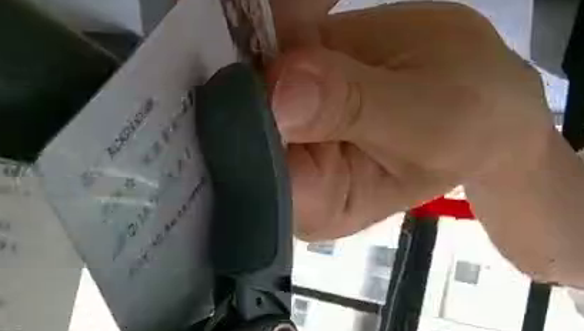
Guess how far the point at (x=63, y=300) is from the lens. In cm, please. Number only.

282

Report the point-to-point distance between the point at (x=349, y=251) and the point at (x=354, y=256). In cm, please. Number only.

4

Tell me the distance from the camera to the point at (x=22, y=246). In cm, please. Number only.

300

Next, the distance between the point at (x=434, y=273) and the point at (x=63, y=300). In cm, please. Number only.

185

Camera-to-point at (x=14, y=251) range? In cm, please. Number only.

300

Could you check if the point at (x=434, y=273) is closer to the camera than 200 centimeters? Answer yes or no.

No

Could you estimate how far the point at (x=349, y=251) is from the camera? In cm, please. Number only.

340

